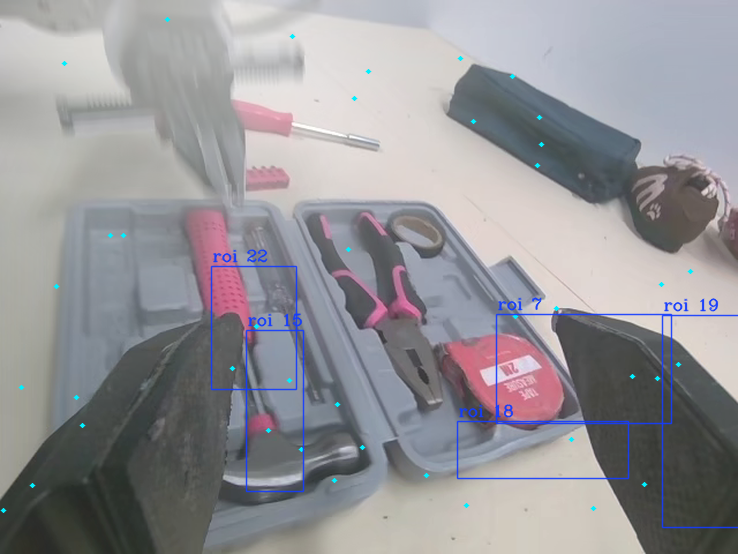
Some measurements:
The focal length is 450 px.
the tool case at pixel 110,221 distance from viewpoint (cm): 24.4
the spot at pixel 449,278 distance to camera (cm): 29.7
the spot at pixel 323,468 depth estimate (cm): 17.7
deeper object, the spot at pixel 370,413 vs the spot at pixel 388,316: spot at pixel 388,316
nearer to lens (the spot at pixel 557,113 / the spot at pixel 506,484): spot at pixel 506,484
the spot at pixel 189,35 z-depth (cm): 20.9
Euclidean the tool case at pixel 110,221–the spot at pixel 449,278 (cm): 20.3
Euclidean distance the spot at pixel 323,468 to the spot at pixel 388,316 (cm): 9.5
